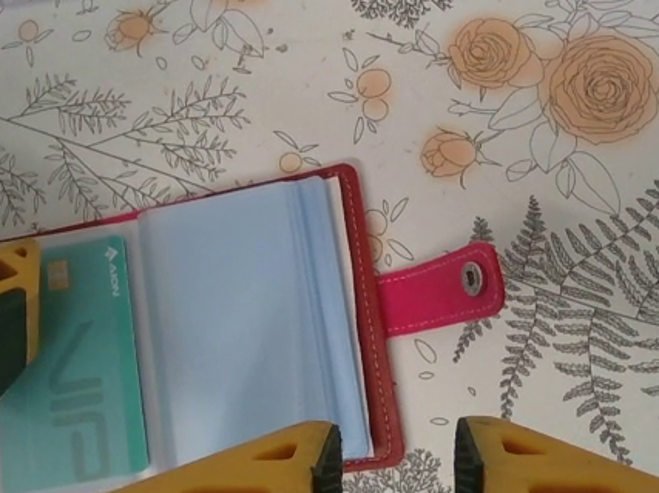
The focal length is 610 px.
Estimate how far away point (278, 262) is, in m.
0.21
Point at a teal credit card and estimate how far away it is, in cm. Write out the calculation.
Pixel: (70, 418)
Edges: (49, 249), (74, 483)
Size in pixels = √((74 − 49)² + (483 − 249)²) = 235 px
True size ≈ 8.5 cm
Depth = focal length × true size / size in pixels = 610 × 8.5 / 235 = 22.1 cm
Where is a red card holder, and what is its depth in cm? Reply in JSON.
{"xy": [429, 295], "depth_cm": 20.1}
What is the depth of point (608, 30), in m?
0.21
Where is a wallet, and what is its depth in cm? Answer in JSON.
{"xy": [216, 321], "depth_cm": 21.2}
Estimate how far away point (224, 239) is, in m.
0.21
